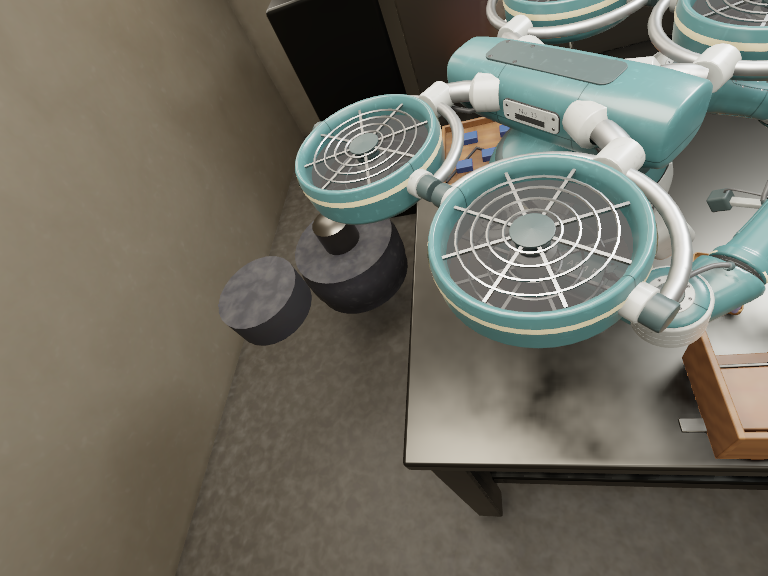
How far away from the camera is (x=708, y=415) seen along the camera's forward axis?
2.538 feet

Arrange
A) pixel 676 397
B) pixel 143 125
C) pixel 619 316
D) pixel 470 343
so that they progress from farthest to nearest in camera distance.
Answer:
pixel 143 125 → pixel 470 343 → pixel 676 397 → pixel 619 316

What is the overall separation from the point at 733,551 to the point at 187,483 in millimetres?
2075

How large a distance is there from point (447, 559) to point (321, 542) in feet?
1.68

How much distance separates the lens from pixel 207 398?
2121 millimetres

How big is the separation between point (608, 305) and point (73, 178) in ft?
6.15

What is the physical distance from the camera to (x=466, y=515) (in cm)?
159.7

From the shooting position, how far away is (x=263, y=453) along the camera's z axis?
200.9cm

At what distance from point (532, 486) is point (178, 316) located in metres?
1.69

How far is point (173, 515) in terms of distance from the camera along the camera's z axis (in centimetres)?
185.0

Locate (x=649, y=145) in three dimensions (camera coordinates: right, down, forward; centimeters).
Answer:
(32.6, -17.5, 52.1)

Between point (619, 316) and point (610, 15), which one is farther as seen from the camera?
point (610, 15)

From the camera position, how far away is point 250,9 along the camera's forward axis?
8.871 ft

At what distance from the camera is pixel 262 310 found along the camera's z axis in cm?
112.6

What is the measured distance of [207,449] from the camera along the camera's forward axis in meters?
2.08

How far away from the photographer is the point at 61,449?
4.754 feet

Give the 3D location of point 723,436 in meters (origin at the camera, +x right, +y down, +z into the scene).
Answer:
(0.576, 0.252, 0.721)

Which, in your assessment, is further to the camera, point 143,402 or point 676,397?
point 143,402

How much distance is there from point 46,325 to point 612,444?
5.647ft

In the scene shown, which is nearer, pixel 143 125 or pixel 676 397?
pixel 676 397

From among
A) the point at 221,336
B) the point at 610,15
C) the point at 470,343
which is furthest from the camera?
the point at 221,336

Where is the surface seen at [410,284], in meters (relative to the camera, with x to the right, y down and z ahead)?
(0.142, -0.019, 2.284)

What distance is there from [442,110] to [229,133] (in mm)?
2211
